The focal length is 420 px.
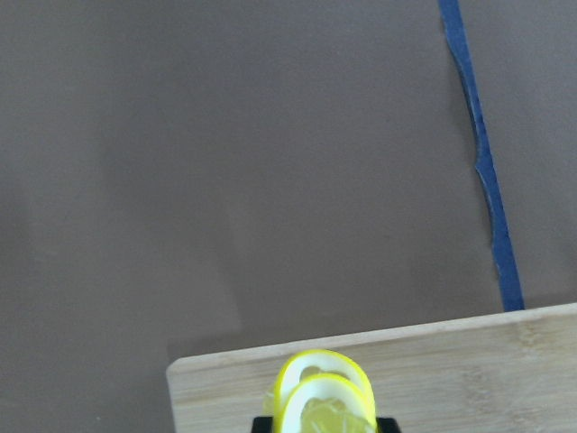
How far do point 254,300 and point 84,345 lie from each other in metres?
0.107

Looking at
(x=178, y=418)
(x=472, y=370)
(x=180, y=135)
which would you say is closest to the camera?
(x=472, y=370)

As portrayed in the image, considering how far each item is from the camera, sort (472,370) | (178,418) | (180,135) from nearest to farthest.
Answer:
(472,370), (178,418), (180,135)

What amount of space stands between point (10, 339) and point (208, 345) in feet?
0.416

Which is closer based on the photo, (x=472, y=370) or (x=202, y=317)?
(x=472, y=370)

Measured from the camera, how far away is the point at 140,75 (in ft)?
0.806

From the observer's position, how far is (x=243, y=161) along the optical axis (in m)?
0.236

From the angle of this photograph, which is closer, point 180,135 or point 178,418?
point 178,418

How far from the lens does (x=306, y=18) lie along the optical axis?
0.232 metres

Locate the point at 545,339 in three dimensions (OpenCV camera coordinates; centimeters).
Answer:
(12.0, 5.8, 19.5)

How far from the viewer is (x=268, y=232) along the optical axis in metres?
0.232

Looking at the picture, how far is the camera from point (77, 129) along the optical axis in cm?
25.1

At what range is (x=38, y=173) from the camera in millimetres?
254

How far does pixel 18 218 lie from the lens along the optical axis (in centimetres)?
25.5

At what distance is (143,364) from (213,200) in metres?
0.103

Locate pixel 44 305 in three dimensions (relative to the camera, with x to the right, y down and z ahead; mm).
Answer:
(-148, 54, 251)

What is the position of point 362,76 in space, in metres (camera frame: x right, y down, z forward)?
(0.040, -0.075, 0.227)

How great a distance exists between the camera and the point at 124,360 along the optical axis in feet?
0.797

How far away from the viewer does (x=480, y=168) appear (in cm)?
21.7

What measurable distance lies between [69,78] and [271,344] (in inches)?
7.82

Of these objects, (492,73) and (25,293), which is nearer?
(492,73)

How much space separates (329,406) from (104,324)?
16.4 centimetres

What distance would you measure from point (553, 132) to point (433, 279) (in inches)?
3.79
